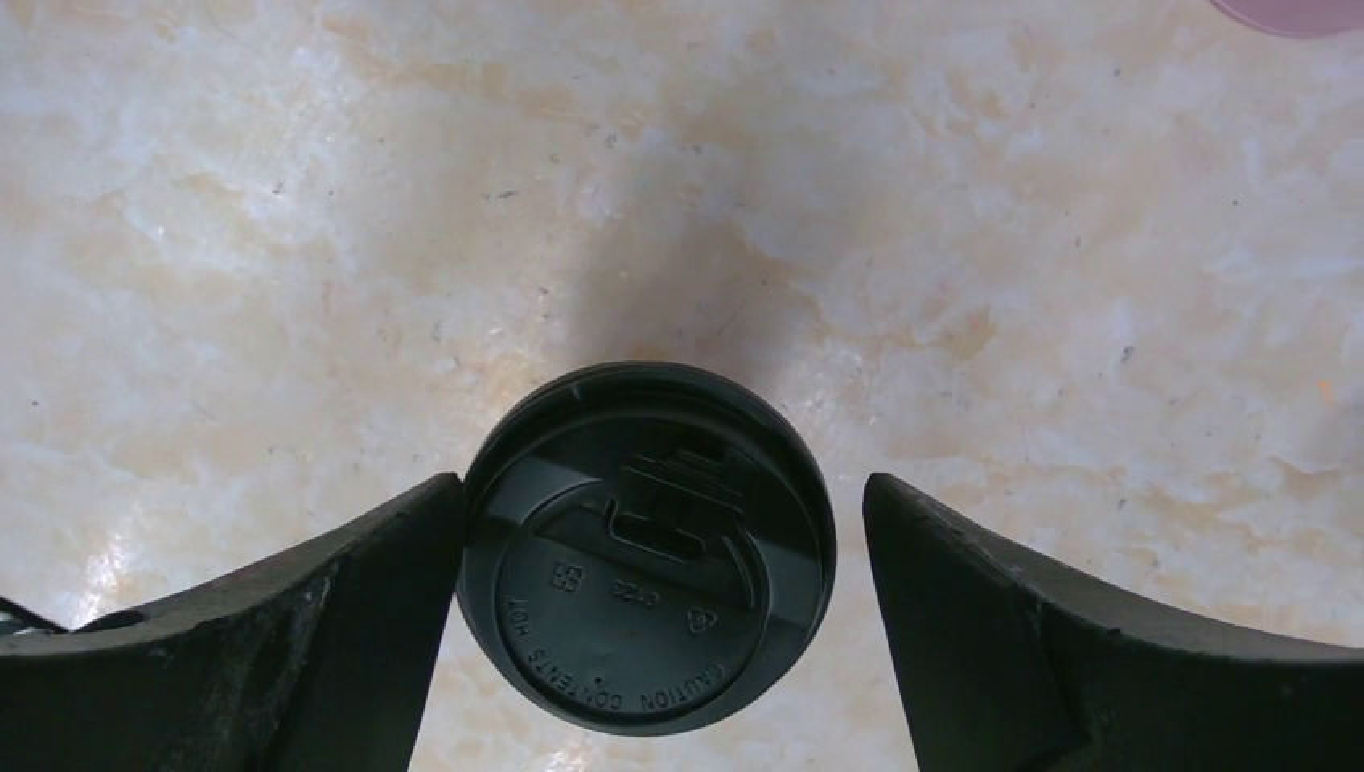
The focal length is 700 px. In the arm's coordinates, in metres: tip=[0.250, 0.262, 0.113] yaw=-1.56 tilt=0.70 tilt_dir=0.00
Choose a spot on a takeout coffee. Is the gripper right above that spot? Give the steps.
Takeout coffee: at (647, 547)
Spot straight below the gripper: (663, 486)
Gap right in the picture: about -0.003 m
Gap up in the picture: about -0.013 m
Picture right, in the arm's axes = (cos(yaw), sin(yaw)) = (cos(-1.56), sin(-1.56)) = (0.011, -1.000)
Picture up, in the arm's axes = (-sin(yaw), cos(yaw)) = (1.000, 0.011)
Move = gap right * picture right + gap up * picture up = -0.003 * (0.011, -1.000) + (-0.013) * (1.000, 0.011) = (-0.013, 0.003) m
New position = tip + move = (0.250, 0.262) + (-0.013, 0.003) = (0.237, 0.265) m
Distance to move = sqrt((-0.013)^2 + 0.003^2) = 0.013 m
Lined up (within 0.02 m)? 0.013 < 0.02, so yes
